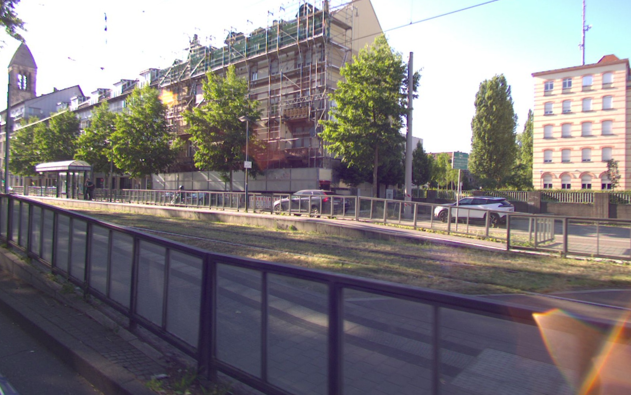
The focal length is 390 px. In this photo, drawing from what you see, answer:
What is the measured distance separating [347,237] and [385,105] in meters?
14.4

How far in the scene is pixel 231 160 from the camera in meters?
36.1

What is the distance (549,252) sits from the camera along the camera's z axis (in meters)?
9.97

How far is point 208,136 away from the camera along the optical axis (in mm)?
33853

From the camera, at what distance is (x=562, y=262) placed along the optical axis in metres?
8.37

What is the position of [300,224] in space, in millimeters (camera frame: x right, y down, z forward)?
(-552, 924, 13990)

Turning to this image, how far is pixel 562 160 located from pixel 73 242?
7430 centimetres

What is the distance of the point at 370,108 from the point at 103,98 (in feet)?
197

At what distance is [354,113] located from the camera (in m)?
24.2

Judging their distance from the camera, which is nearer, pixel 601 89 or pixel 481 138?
pixel 601 89

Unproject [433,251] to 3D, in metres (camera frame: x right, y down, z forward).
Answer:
(2.84, 1.26, 9.69)

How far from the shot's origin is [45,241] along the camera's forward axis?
7637 millimetres

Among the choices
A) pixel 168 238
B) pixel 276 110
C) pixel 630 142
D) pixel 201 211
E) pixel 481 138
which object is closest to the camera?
pixel 168 238

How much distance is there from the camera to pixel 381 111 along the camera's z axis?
24295 millimetres

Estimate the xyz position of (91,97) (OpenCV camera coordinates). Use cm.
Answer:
(-4017, -1747, 6897)

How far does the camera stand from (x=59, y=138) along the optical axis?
6110 centimetres

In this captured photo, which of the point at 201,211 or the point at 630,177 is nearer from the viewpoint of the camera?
the point at 201,211

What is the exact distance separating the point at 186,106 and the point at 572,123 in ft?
198

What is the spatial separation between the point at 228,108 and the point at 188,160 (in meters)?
14.4

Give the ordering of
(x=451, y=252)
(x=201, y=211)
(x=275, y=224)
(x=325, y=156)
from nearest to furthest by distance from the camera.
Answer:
(x=451, y=252), (x=275, y=224), (x=201, y=211), (x=325, y=156)

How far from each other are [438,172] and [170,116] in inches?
1373

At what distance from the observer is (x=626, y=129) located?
201 ft

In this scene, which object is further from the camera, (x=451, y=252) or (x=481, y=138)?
(x=481, y=138)
